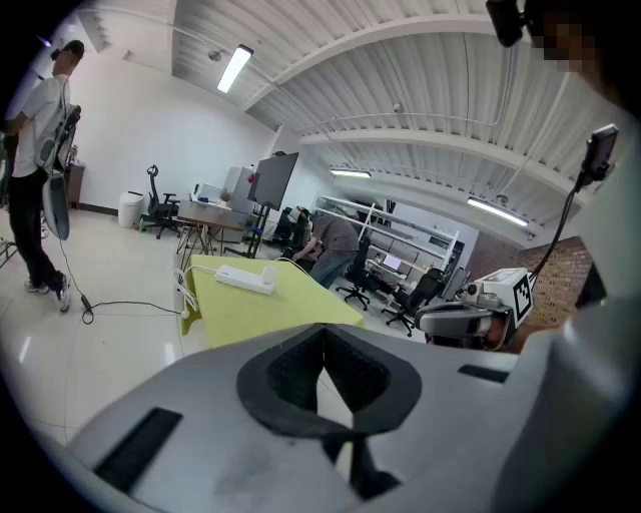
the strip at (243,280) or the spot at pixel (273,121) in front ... the strip at (243,280)
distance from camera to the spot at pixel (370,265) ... 3.03 meters
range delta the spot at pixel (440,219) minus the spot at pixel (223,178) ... 1.72 meters
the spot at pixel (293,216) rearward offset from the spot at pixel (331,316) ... 2.26 meters
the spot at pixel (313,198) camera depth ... 4.45 meters
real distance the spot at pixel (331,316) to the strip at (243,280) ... 0.37 meters
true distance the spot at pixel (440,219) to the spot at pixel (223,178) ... 6.38 meters
